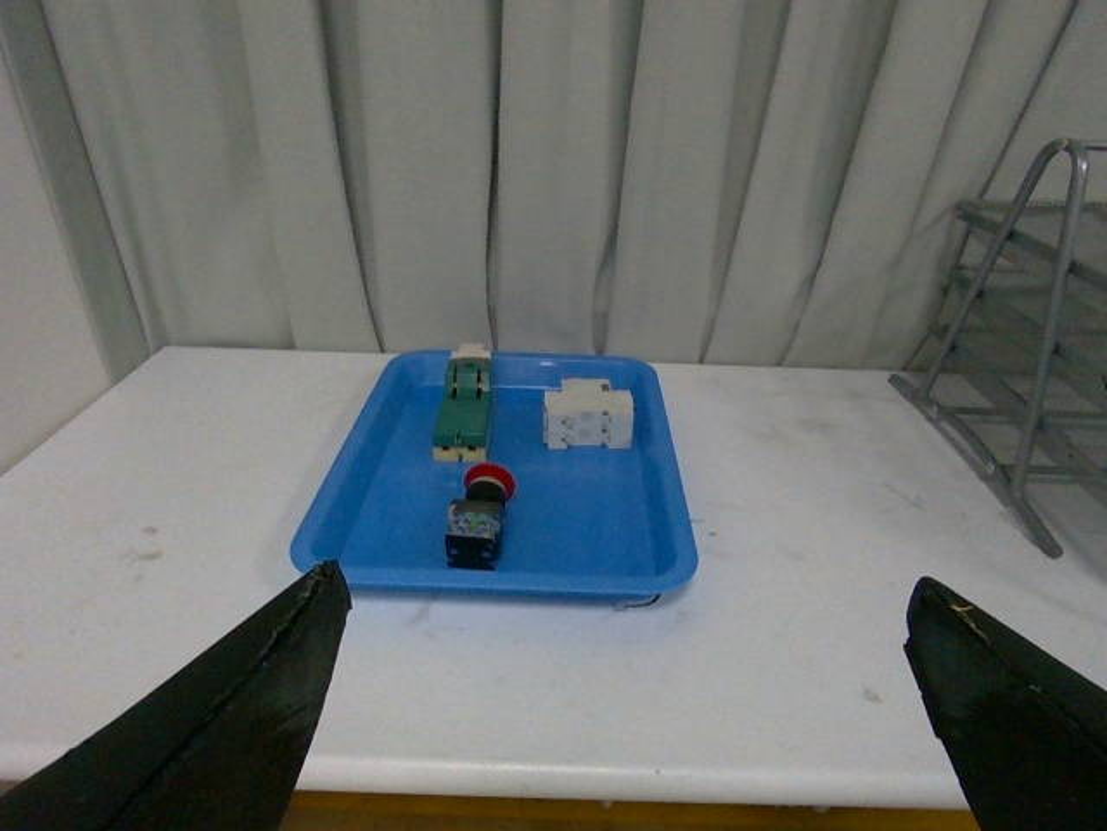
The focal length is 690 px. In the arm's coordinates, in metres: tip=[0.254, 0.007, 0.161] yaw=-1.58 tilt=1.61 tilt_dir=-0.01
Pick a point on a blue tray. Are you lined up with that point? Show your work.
Blue tray: pixel (666, 535)
Where the gripper would land if lowered straight down: below the picture
Error right in the picture: about 0.077 m
Error up in the picture: about 0.306 m
Picture right, in the arm's axes = (cos(yaw), sin(yaw)) = (cos(-1.58), sin(-1.58)) = (-0.009, -1.000)
Picture up, in the arm's axes = (-sin(yaw), cos(yaw)) = (1.000, -0.009)
Move = error right * picture right + error up * picture up = 0.077 * (-0.009, -1.000) + 0.306 * (1.000, -0.009) = (0.305, -0.080) m
Goal = tip + move = (0.254, 0.007) + (0.305, -0.080) = (0.559, -0.073) m
Length of the move = sqrt(0.305^2 + (-0.080)^2) = 0.315 m
Lined up (within 0.02 m)? 0.315 >= 0.02, so no
